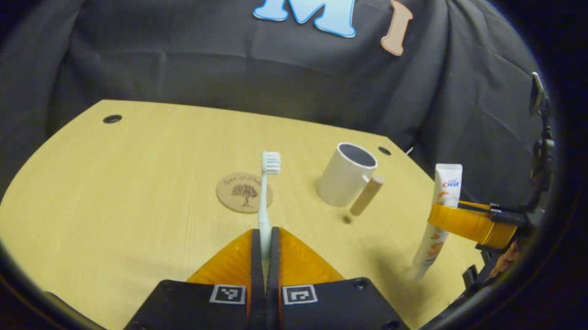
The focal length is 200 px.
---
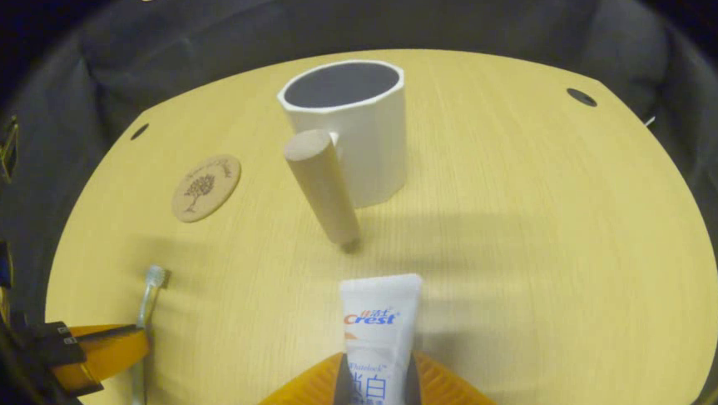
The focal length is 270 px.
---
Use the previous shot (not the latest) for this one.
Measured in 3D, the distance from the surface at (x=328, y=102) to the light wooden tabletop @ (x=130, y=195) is 79.6 centimeters.
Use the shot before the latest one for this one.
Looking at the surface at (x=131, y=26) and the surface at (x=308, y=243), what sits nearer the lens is the surface at (x=308, y=243).
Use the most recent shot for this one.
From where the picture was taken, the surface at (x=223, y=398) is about 12.6 centimeters away.
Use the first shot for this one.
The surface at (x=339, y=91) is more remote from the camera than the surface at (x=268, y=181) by 38.9 centimeters.
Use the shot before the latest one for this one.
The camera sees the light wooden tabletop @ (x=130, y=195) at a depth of 22.8 centimeters.
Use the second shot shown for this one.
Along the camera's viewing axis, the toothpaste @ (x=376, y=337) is 11.1 centimeters out.
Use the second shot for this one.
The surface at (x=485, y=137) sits 24.1 centimeters from the camera.
